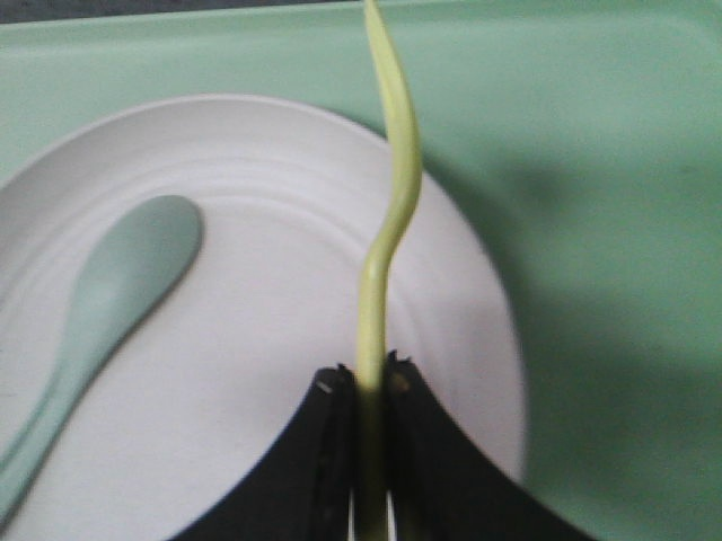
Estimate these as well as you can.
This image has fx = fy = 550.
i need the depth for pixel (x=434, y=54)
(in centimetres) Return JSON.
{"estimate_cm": 21.9}
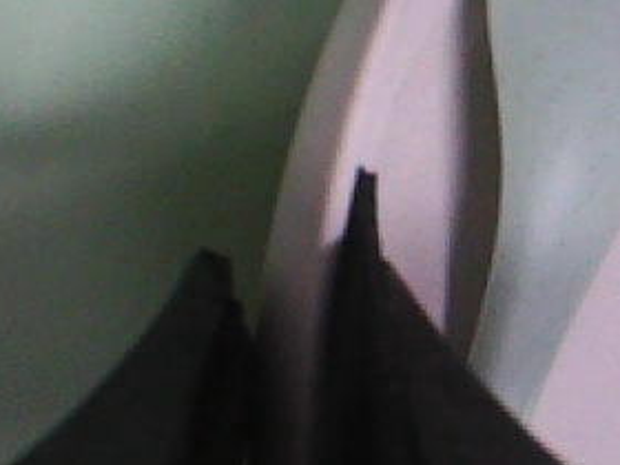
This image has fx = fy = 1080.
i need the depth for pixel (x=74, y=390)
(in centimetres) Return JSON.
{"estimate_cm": 15.2}
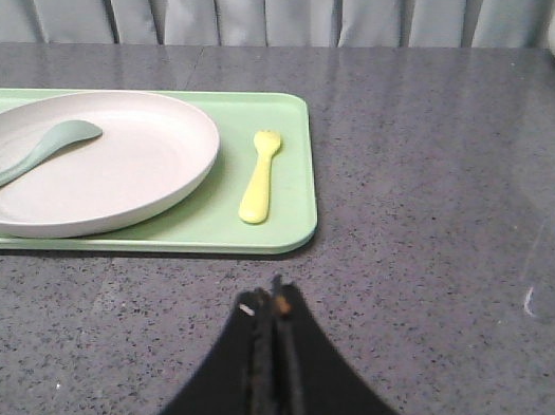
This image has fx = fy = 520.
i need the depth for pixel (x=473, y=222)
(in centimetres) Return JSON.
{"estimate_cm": 40.4}
